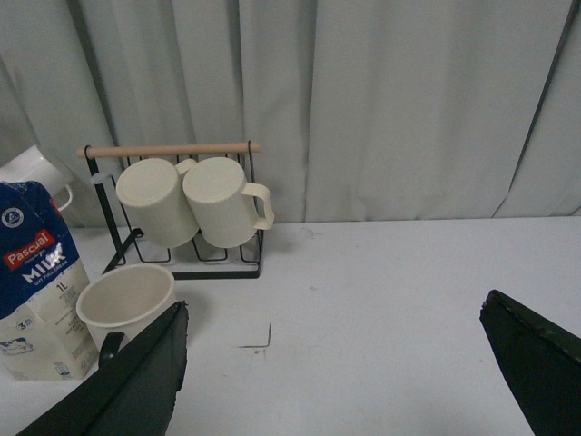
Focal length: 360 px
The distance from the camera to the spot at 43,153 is 0.487 m.
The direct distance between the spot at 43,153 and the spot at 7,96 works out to 0.092 m.
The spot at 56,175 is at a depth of 0.494 m.
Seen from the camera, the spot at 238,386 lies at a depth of 0.370 m.
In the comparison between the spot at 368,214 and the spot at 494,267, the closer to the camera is the spot at 494,267.
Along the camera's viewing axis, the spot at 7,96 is 0.488 m out.
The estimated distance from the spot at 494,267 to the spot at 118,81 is 0.598 m.
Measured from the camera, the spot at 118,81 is 0.487 m away.
